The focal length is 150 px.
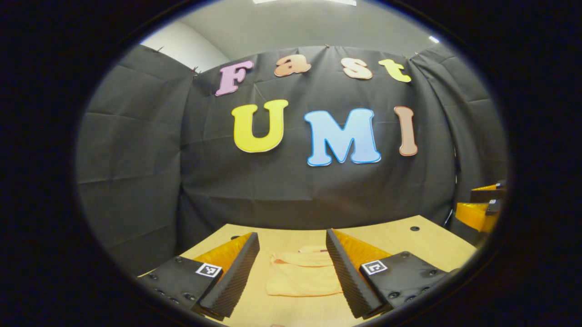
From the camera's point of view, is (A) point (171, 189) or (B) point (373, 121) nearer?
(B) point (373, 121)

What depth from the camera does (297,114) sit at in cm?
67.7

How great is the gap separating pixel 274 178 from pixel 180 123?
871 mm

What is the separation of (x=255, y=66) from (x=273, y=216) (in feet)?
3.443

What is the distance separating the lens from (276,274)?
0.348 m

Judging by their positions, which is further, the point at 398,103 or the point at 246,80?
the point at 246,80

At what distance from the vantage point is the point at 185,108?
2.601 ft

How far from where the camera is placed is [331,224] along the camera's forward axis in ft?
2.231

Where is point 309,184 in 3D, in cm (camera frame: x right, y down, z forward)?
(8.9, 9.7, 68.9)

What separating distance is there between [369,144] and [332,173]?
0.244 metres

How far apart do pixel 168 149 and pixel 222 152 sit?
1.515 feet

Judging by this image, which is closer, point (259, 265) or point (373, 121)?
point (259, 265)

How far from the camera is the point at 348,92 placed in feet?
2.080

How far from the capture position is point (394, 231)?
0.496 meters

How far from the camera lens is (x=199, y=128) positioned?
0.782 meters

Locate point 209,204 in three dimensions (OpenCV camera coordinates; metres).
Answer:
(-0.511, 0.269, 0.782)

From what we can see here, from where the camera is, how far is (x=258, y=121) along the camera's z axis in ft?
2.345

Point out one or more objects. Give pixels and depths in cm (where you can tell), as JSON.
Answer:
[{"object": "pale orange shirt", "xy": [302, 274], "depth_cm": 34.9}, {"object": "wooden table", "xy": [409, 239]}, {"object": "black cloth wall", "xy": [318, 191], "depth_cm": 68.1}]
